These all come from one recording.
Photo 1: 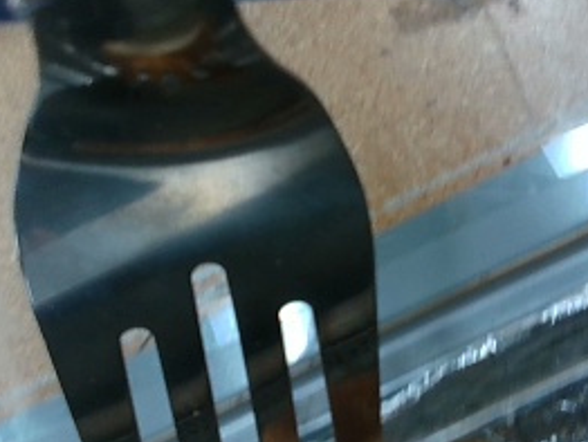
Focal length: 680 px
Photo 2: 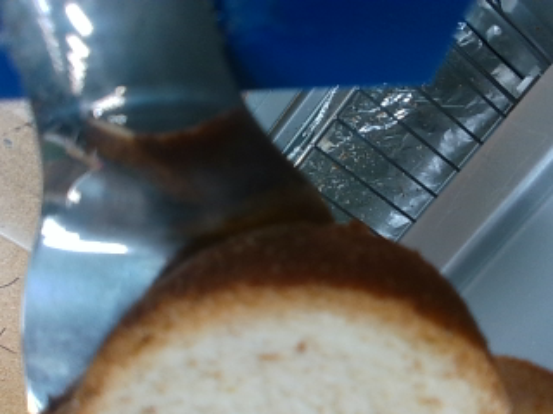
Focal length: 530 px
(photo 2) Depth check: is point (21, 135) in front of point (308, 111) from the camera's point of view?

No

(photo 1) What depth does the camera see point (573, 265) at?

Roughly 0.169 meters from the viewpoint.

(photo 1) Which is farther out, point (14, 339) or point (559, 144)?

It's point (14, 339).

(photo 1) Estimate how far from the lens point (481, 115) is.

Looks like 0.247 meters.

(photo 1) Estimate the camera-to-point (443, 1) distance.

0.246 meters or so.

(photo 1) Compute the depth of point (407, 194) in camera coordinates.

Depth: 0.252 meters.

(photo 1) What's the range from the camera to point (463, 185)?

I'd say 0.250 meters.

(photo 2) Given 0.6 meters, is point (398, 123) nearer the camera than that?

Yes

